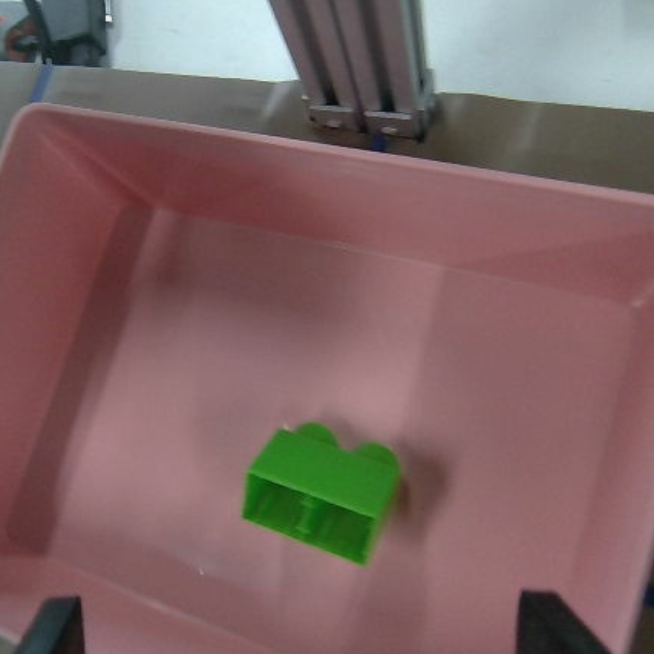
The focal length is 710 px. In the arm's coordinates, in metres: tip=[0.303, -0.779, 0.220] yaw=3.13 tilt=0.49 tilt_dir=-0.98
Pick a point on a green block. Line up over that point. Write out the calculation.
Green block: at (323, 495)
Where the gripper would land: (394, 581)
Error right in the image ≈ -0.024 m
Error up in the image ≈ 0.040 m
Image right, in the arm's axes = (cos(yaw), sin(yaw)) = (cos(3.13), sin(3.13)) = (-1.000, 0.012)
Image up, in the arm's axes = (-sin(yaw), cos(yaw)) = (-0.012, -1.000)
Move = error right × image right + error up × image up = -0.024 × (-1.000, 0.012) + 0.040 × (-0.012, -1.000) = (0.024, -0.040) m
New position = tip + move = (0.303, -0.779) + (0.024, -0.040) = (0.327, -0.819) m
Length of the move = √(0.024² + (-0.040)²) = 0.047 m
Lined up already (within 0.02 m)? 0.047 ≥ 0.02, so no
